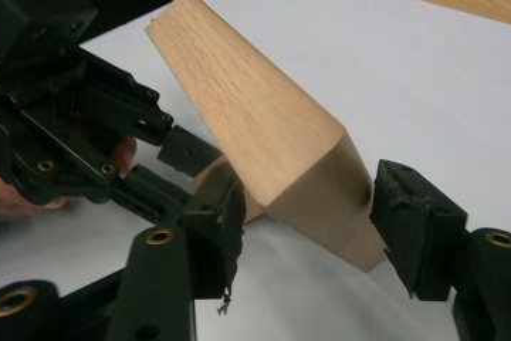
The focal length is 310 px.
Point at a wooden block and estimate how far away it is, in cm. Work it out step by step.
Location: (284, 142)
Edge pixels: (231, 162), (319, 104)
Span in pixels = √((319 - 231)² + (162 - 104)²) = 105 px
Physical span ≈ 2.7 cm
Distance = focal length × physical span / span in pixels = 310 × 2.7 / 105 = 8.0 cm
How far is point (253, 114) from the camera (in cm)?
8.3
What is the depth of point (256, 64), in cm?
9.2
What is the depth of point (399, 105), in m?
0.246
